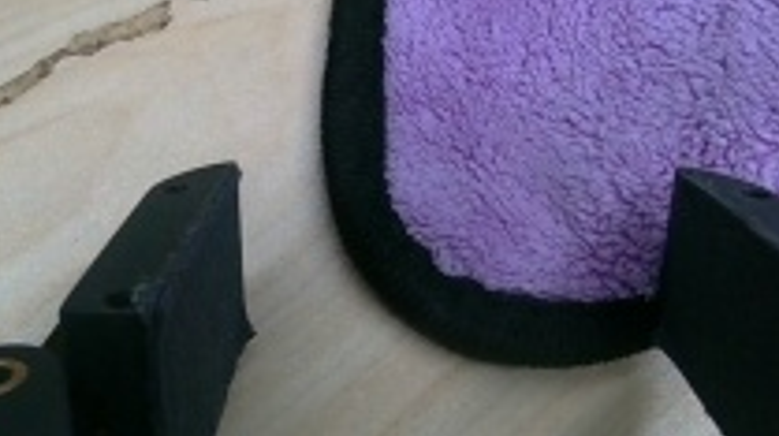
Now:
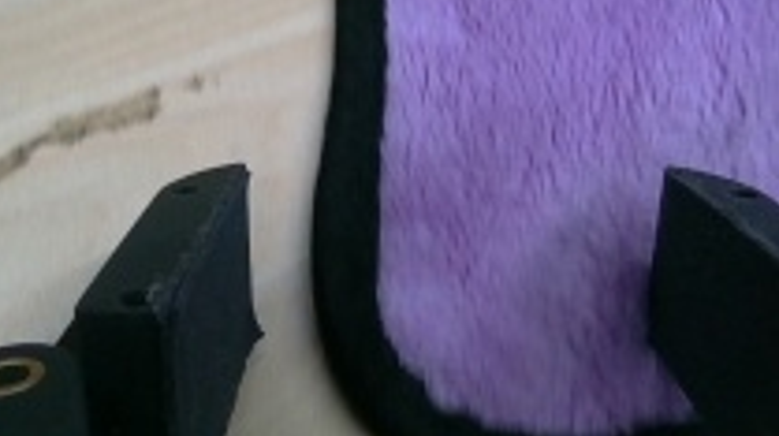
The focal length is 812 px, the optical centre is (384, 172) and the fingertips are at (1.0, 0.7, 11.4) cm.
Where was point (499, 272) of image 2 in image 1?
[502, 151]
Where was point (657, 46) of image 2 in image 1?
out of view
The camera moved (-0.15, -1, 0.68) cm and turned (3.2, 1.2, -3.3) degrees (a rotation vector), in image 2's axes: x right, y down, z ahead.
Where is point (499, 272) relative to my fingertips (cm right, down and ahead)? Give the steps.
Match in image 1: (502, 151)
Lens distortion: small
With the camera's turn undone = (502, 151) rotated by (-3.2, -1.2, 3.3) degrees = (484, 203)
Disparity in y = 203 - 272 = -69 px
Pixels from centre = 203 - 172 = 31 px
Depth = (focal length * move down - pixels from centre * move ahead) / disparity = (812 * (-1) - 31 * 0.68) / (-69) = (-812 - 21.08) / (-69) = -833.08 / (-69) = 12.1 cm
Right of the camera = (x - centre x) * depth / focal length = (499 - 384) * 12.1 / 812 = 1.7 cm
Down from the camera = (y - centre y) * depth / focal length = (272 - 172) * 12.1 / 812 = 1.5 cm
From the fingertips = (right, down, depth) - fingertips = (1.7, 1.5, 12.1) - (1.0, 0.7, 11.4) = (0.7, 0.8, 0.7) cm
Between the fingers? yes
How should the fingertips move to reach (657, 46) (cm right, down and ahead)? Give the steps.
Match in image 1: out of view, so can't triangulate
Depth: about 14.2 cm
Right of the camera = (x - centre x) * depth / focal length = (657 - 384) * 14.2 / 812 = 4.8 cm
Down from the camera = (y - centre y) * depth / focal length = (46 - 172) * 14.2 / 812 = -2.2 cm
From the fingertips = (right, down, depth) - fingertips = (4.8, -2.2, 14.2) - (1.0, 0.7, 11.4) = (3.8, -2.9, 2.8) cm
Between the fingers? no
